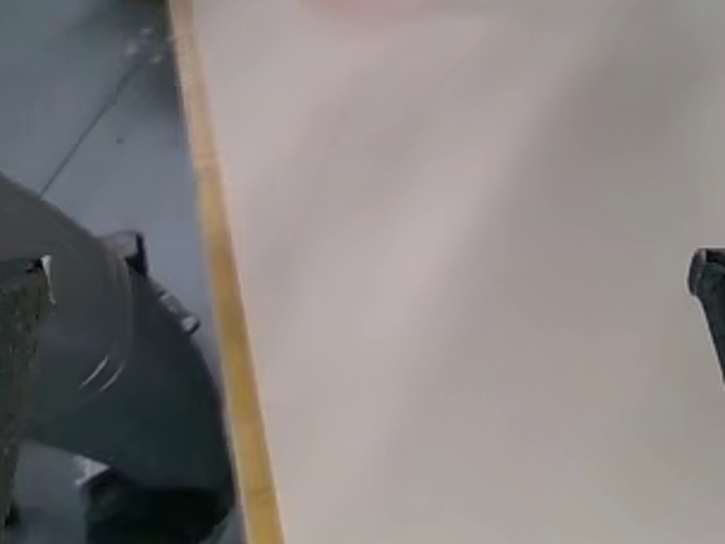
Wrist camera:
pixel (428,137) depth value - 20.8 cm.
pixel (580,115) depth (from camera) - 20.9 cm.
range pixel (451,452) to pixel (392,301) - 3.3 cm.
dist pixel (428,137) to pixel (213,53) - 5.7 cm.
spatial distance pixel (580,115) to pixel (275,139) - 6.8 cm.
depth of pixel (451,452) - 17.0 cm.
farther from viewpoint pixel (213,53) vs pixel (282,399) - Pixel (213,53).
